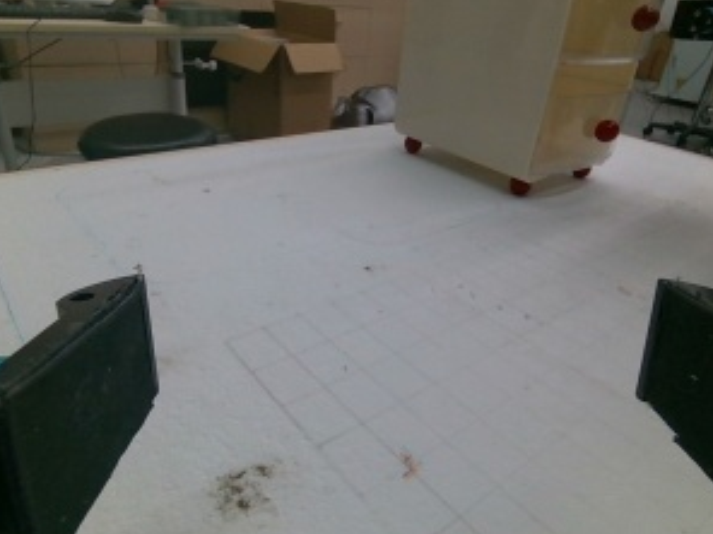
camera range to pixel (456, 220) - 39.5 cm.
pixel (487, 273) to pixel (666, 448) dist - 14.3 cm.
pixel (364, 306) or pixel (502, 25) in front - Pixel (364, 306).
